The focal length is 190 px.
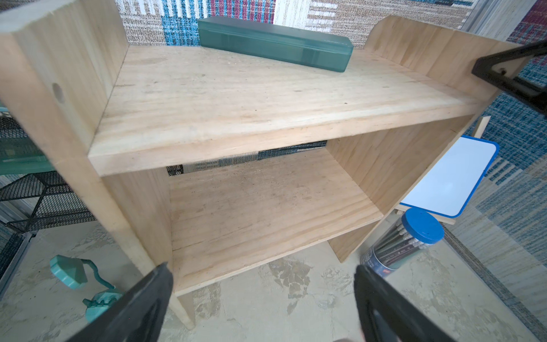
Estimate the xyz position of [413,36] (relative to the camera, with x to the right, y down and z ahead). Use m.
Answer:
(0.209, -0.170, 0.268)

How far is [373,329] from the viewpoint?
0.08 meters

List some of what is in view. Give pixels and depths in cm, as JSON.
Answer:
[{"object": "dark green pencil case", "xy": [275, 43], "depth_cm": 21.8}, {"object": "wooden shelf", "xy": [266, 97], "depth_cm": 15.5}]

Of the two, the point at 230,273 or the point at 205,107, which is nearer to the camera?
the point at 205,107

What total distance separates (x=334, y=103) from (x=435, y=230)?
0.37 meters

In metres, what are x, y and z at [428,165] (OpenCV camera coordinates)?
(0.237, -0.001, 0.276)

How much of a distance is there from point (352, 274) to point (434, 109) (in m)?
0.44

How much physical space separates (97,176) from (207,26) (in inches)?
7.68

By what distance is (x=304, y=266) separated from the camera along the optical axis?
0.49 m

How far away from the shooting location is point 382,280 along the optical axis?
79 mm

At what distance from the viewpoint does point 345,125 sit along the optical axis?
0.15m

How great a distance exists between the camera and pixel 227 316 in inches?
15.98

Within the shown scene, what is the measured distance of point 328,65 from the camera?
0.22 metres

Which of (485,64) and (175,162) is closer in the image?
(175,162)

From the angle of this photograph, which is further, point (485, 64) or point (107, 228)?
point (485, 64)

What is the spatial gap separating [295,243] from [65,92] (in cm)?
29.9

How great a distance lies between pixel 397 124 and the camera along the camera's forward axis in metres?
0.17

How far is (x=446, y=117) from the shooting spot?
0.19m
